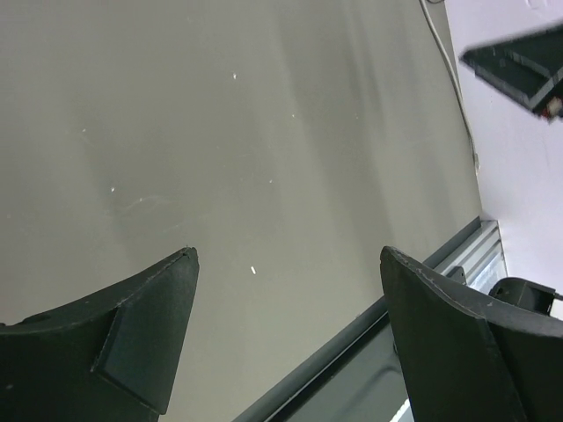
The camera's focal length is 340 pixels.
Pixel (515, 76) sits 0.293 metres from the camera.
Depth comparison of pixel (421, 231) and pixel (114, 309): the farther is pixel (421, 231).
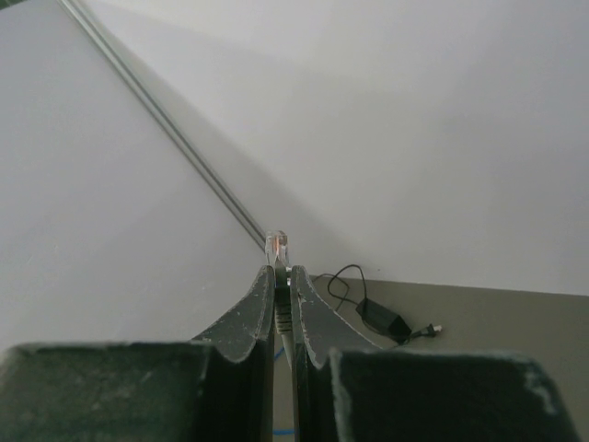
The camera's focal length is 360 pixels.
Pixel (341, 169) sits 0.699 metres from the camera.
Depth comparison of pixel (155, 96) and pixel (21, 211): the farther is pixel (155, 96).
